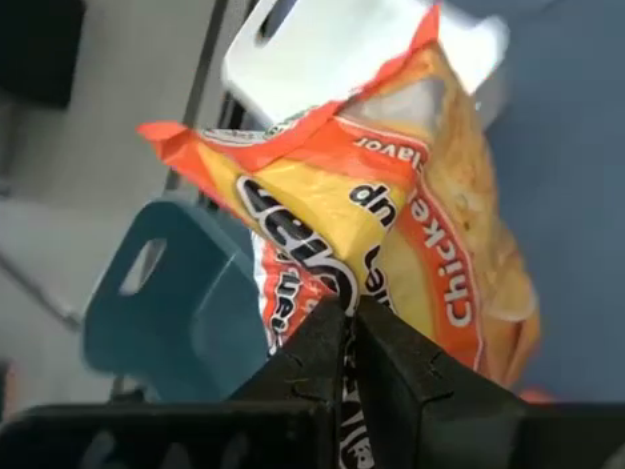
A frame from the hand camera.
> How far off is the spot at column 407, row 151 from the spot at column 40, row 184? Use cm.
Roughly 263.3 cm in a straight line.
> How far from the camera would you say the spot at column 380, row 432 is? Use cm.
7.7 cm or so.
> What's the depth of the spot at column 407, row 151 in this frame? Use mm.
Maybe 111 mm.
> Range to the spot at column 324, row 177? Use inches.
The spot at column 324, row 177 sits about 4.2 in away.
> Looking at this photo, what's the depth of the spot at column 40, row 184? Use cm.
Roughly 227.6 cm from the viewpoint.
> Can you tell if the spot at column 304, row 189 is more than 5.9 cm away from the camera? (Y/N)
Y.
